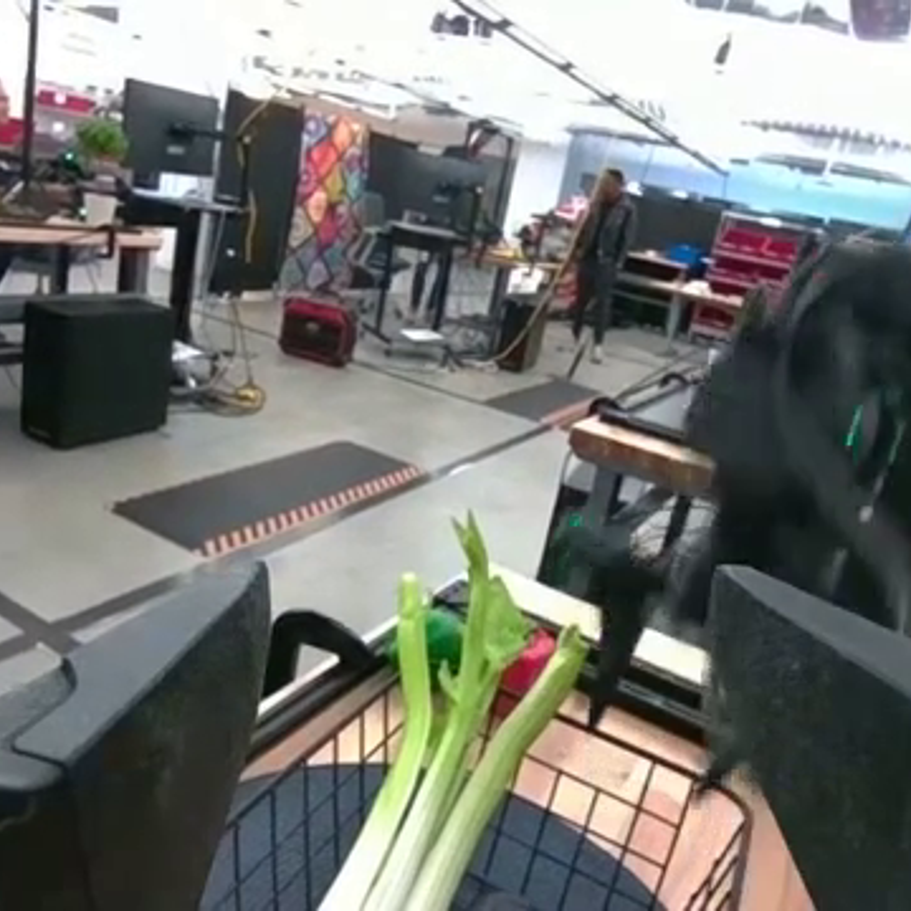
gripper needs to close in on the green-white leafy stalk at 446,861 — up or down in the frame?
down
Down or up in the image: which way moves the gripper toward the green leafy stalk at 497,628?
down
